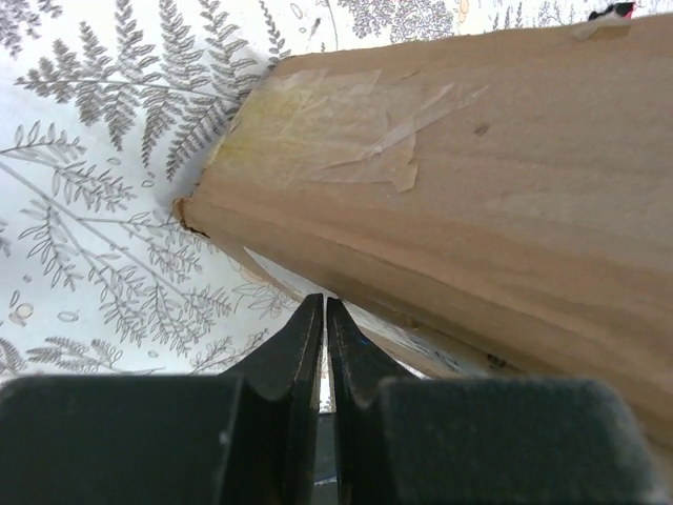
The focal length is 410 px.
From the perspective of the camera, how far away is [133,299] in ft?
0.649

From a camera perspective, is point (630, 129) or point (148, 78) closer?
point (630, 129)

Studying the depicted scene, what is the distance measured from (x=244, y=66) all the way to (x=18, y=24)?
3.53 inches

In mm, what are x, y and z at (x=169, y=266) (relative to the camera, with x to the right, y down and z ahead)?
(-79, 5, 206)

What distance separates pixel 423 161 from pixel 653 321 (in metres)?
0.065

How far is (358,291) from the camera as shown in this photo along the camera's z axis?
0.389 feet

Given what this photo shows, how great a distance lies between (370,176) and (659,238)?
0.072 meters

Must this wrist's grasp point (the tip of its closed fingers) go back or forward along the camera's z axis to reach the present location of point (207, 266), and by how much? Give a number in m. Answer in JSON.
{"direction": "forward", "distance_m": 0.071}

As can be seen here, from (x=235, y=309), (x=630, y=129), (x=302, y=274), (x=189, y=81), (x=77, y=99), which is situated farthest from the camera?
(x=235, y=309)

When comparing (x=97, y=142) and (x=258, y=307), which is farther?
(x=258, y=307)

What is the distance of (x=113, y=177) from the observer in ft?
0.578

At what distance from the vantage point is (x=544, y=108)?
0.100m

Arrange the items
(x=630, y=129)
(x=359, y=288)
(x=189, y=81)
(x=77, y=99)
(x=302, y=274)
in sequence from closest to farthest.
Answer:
(x=630, y=129) → (x=359, y=288) → (x=302, y=274) → (x=77, y=99) → (x=189, y=81)

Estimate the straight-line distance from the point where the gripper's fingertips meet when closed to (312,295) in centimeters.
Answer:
0.7

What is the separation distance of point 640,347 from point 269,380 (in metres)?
0.066

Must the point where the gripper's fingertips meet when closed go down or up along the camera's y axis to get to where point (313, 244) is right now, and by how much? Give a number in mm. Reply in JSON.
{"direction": "up", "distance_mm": 22}

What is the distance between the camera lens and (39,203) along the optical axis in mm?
161

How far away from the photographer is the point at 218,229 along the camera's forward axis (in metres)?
0.166

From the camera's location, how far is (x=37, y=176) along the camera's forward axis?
0.158 meters

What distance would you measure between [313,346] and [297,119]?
10.1 centimetres

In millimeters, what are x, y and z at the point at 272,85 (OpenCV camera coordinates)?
(-26, -80, 193)

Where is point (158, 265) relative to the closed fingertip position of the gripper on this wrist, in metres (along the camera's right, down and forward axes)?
(-0.082, -0.013, 0.052)

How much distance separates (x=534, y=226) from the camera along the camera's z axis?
0.294 ft

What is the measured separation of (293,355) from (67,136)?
0.137 meters

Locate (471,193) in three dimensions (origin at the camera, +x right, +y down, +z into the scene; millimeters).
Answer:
(35, -16, 102)

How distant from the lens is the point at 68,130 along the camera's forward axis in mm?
161
